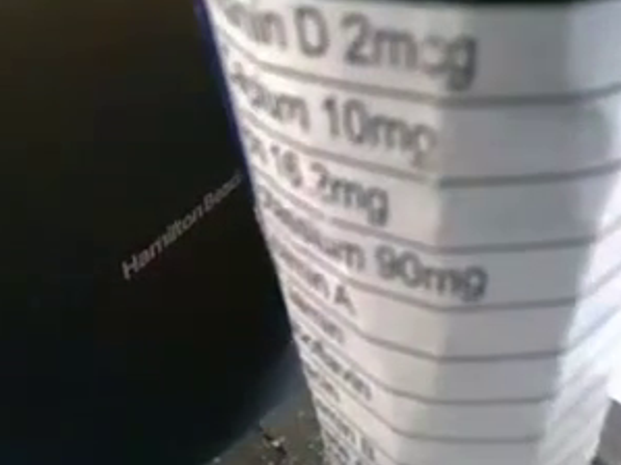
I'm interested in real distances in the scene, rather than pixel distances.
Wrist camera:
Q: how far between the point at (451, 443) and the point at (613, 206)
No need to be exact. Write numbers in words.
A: Two centimetres
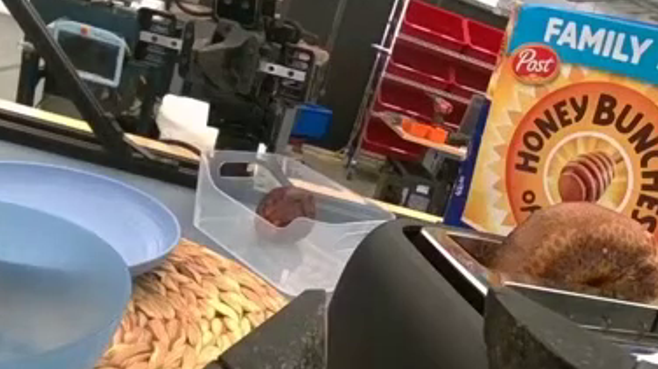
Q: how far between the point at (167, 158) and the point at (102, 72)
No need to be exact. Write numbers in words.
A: One hundred ninety-seven centimetres
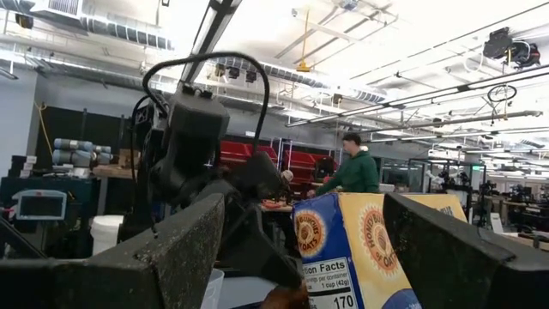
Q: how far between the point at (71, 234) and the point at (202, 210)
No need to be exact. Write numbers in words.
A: Three hundred twelve centimetres
